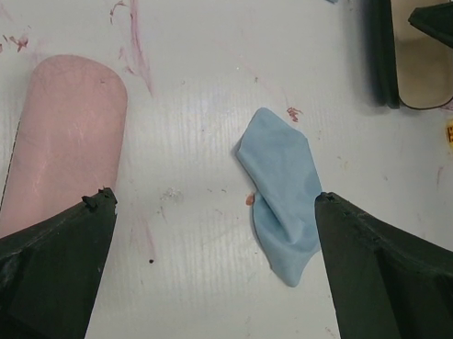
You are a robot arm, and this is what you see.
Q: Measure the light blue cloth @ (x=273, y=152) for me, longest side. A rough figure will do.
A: about 152mm
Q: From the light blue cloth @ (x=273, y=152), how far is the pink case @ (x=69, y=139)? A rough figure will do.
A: about 174mm
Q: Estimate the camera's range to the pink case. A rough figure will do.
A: about 215mm
